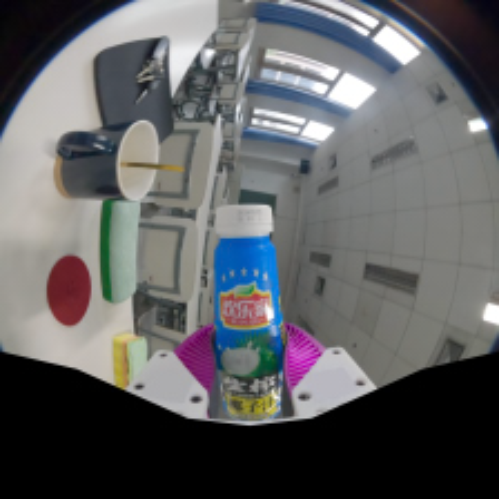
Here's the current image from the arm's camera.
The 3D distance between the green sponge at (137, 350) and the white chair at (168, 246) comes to 0.730 metres.
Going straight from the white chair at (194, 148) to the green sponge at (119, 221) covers 0.757 metres.
